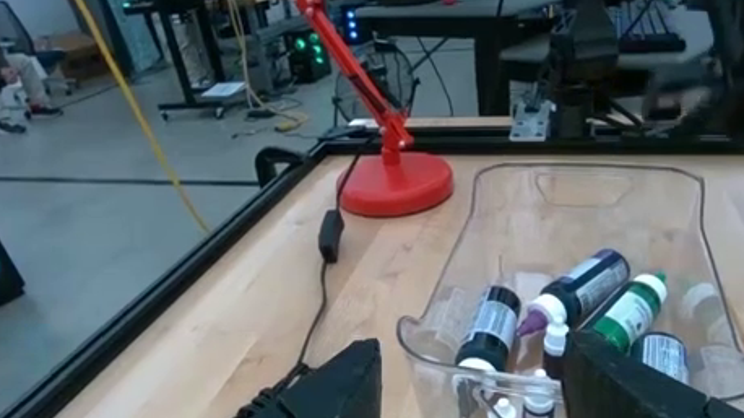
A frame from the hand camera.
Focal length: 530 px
depth of the small food coloring bottle at [574, 293]: 39 centimeters.
sideways offset of the white cap at [647, 278] from fingertips: Right 16 centimeters.
the white cap at [647, 278] depth (from camera): 40 centimeters.
